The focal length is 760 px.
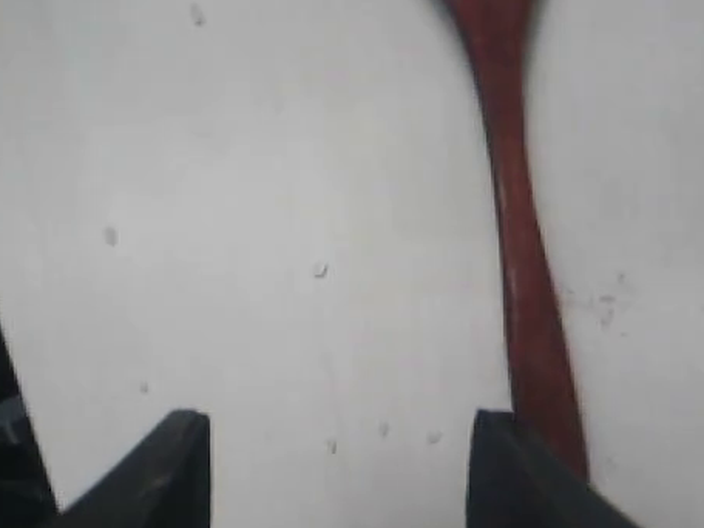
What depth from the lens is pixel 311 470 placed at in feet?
0.70

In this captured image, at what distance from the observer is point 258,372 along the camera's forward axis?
0.679 feet

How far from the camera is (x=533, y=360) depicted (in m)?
0.18

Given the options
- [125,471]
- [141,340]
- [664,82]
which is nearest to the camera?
[125,471]

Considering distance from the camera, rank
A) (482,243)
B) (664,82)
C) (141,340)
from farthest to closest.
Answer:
(141,340) → (482,243) → (664,82)

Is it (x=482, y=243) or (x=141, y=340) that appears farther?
(x=141, y=340)

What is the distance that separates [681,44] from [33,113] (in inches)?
6.20

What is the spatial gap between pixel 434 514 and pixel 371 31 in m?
0.13

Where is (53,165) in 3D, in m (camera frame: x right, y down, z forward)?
(-0.080, -0.026, 0.204)

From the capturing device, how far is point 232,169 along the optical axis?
0.626ft

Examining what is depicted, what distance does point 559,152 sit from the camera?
0.17m

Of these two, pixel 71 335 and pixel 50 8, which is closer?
pixel 50 8

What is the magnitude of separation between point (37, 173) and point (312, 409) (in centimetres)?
9.8

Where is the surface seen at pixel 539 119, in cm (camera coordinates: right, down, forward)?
(4.1, -3.2, 16.8)

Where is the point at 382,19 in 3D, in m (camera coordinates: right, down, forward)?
(0.007, -0.055, 0.170)

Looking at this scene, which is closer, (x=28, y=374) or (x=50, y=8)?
(x=50, y=8)

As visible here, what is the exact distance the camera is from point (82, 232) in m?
0.21

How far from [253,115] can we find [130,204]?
0.04 meters

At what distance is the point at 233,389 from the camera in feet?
0.69

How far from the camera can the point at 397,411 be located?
0.659 feet

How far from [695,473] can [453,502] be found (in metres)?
0.06

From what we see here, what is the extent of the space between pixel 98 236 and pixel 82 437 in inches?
2.56

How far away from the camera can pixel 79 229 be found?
8.19 inches
